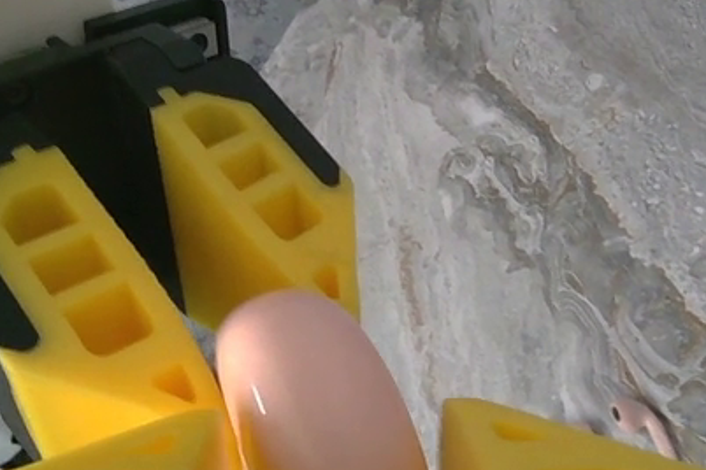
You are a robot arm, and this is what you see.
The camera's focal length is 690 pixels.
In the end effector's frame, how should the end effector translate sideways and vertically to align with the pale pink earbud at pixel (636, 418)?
right by 13.3 cm and down by 14.8 cm
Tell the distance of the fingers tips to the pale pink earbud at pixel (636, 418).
25.0 cm
